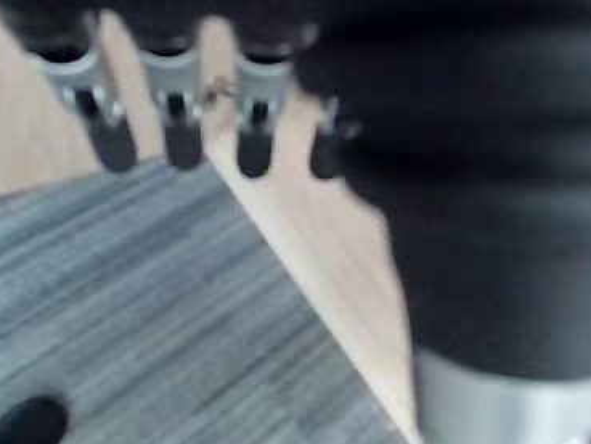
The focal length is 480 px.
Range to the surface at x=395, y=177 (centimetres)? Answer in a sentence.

It's roughly 5.5 centimeters from the lens.

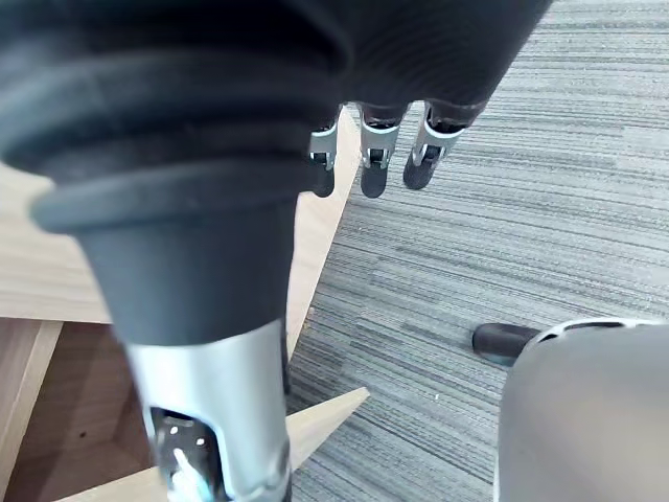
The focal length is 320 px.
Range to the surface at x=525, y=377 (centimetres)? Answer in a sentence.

It's roughly 17.4 centimeters from the lens.

